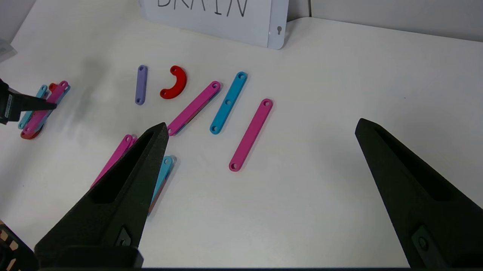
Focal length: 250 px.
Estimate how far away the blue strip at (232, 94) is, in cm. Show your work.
Actual size ~ 12.0 cm
Edges: (213, 133), (244, 72)
Size in pixels = sqrt((244 - 213)**2 + (133 - 72)**2) = 68 px
Distance from the camera = focal length * actual size / size in pixels = 250 * 12.0 / 68 = 44.1 cm
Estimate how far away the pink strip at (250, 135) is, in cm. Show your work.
Actual size ~ 13.0 cm
Edges: (232, 171), (269, 99)
Size in pixels = sqrt((269 - 232)**2 + (171 - 99)**2) = 81 px
Distance from the camera = focal length * actual size / size in pixels = 250 * 13.0 / 81 = 40.1 cm
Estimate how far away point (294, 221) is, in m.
0.34
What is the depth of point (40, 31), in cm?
67.3
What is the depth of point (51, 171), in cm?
52.0
